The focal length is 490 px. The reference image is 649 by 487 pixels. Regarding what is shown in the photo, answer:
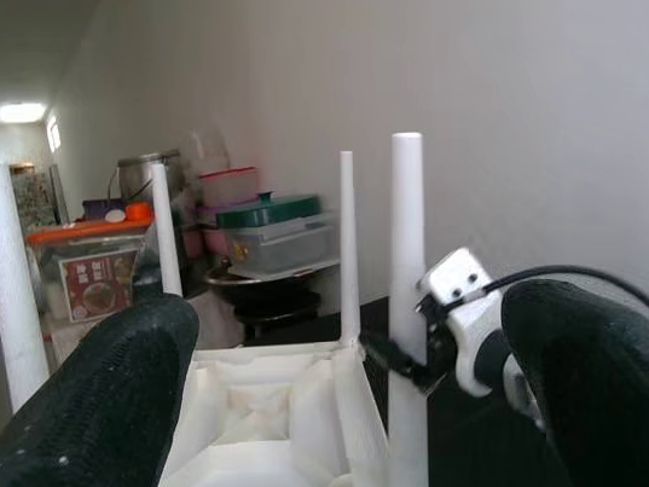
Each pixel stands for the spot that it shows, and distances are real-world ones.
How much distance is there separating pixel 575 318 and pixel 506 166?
92.7 cm

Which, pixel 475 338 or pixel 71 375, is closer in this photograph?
pixel 71 375

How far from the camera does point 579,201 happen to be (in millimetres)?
847

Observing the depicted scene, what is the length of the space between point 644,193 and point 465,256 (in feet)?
1.79

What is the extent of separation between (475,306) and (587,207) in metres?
0.57

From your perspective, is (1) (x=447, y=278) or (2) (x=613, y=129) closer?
(1) (x=447, y=278)

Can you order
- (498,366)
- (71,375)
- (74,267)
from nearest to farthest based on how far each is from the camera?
(71,375) < (498,366) < (74,267)

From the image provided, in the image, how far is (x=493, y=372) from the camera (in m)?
0.38

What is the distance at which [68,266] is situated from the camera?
1287 millimetres

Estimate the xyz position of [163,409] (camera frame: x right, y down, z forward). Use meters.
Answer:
(-0.025, 0.026, 0.077)

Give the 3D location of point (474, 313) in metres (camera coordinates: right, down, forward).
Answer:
(0.117, 0.055, 0.385)

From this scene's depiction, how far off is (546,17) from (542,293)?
35.86 inches

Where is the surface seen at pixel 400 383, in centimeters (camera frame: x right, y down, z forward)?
(6.5, 11.9, 41.6)

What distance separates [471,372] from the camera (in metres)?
0.38

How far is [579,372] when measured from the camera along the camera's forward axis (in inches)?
2.96

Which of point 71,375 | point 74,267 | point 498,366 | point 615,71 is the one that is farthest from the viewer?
point 74,267

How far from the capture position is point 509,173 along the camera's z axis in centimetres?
93.7

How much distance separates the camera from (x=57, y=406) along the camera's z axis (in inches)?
2.44

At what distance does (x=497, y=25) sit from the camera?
90.5 cm

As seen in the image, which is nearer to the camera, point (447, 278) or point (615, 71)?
point (447, 278)

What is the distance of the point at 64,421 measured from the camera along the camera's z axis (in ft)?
0.20

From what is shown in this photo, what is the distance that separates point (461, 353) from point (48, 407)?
14.18 inches

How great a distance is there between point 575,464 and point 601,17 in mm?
899
